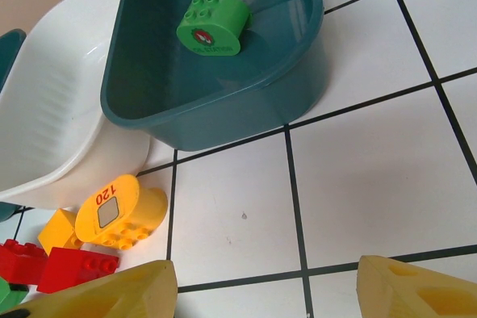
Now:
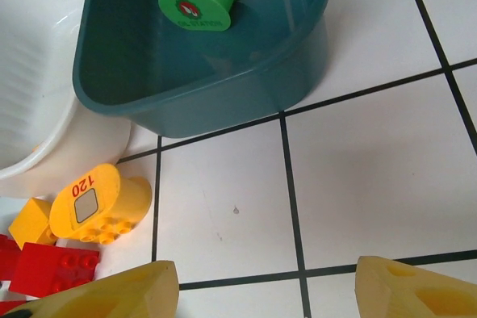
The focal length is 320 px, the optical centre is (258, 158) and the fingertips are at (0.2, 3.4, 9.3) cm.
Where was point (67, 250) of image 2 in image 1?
[90, 254]
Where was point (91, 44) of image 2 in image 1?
[117, 67]
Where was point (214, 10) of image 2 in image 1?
[225, 37]
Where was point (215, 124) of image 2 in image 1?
[226, 137]
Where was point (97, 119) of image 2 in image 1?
[120, 133]
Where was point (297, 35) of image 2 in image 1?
[294, 54]
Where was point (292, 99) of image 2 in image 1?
[295, 113]
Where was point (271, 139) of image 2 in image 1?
[277, 150]
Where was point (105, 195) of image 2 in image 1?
[125, 202]
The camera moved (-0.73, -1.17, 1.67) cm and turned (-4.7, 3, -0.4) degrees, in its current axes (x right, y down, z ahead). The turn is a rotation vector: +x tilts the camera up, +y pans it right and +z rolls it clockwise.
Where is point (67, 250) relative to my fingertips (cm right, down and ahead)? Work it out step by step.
In image 1: (90, 254)
Lens distortion: small
With the camera's turn undone = (90, 254) rotated by (4.7, -3, 0.4) degrees = (71, 227)
Shift in y = 227 - 250 = -23 px
Pixels from centre = 227 - 158 = 69 px
Depth = (focal length × move down - pixels from centre × move ahead) / shift = (320 × (-1.17) - 69 × 1.67) / (-23) = (-374.4 - 115.23) / (-23) = -489.63 / (-23) = 21.3 cm
Right of the camera ≈ -12.9 cm
Down from the camera ≈ 6.2 cm
Offset = (right, down, depth) - fingertips = (-12.9, 6.2, 21.3) - (0.2, 3.4, 9.3) = (-13.1, 2.8, 12.0) cm
Between the fingers? no
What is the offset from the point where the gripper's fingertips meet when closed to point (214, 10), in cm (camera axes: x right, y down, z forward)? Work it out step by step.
In image 1: (225, 37)
Lens distortion: small
With the camera's turn undone = (225, 37) rotated by (4.7, -3, 0.4) degrees = (207, 5)
Shift in x = 207 - 214 = -7 px, too small to triangulate
Estimated depth ≈ 23.6 cm
Right of the camera = (x - centre x) × depth / focal length = (214 - 258) × 23.6 / 320 = -3.2 cm
Down from the camera = (y - centre y) × depth / focal length = (10 - 158) × 23.6 / 320 = -10.9 cm
Offset = (right, down, depth) - fingertips = (-3.2, -10.9, 23.6) - (0.2, 3.4, 9.3) = (-3.4, -14.3, 14.3) cm
Between the fingers? no
